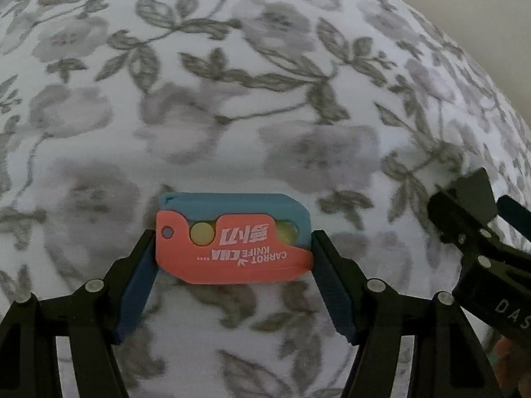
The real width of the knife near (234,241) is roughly 4cm.
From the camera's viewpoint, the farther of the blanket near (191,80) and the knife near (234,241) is the blanket.
